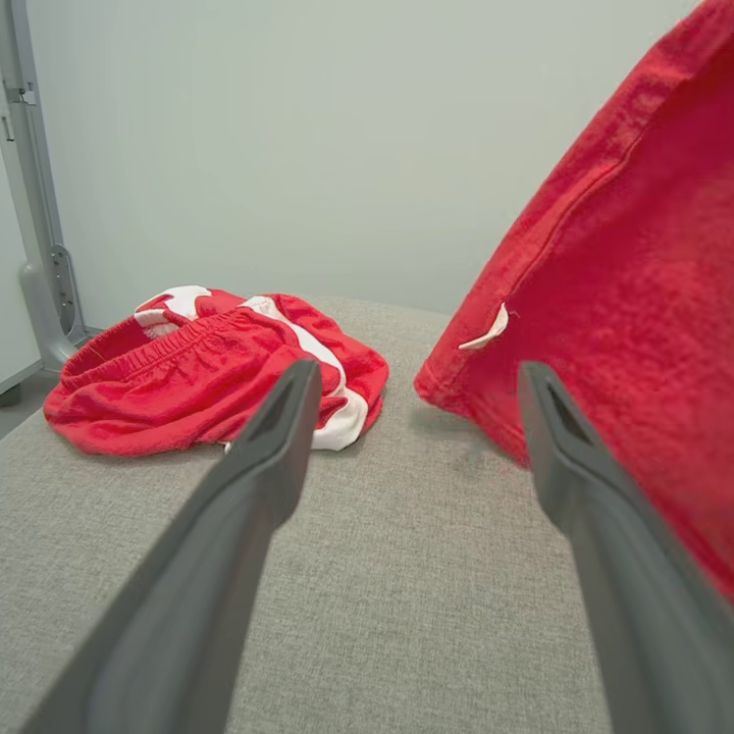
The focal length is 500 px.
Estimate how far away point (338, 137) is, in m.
0.735
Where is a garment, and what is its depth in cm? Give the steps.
Location: (165, 383)
Edges: (61, 373), (385, 364)
Apparent size = √((385 - 61)² + (373 - 364)²) = 324 px
Actual size ≈ 21.1 cm
Distance = focal length · actual size / apparent size = 500 · 21.1 / 324 = 32.6 cm
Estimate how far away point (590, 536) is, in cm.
7.2
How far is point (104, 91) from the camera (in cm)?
75.6
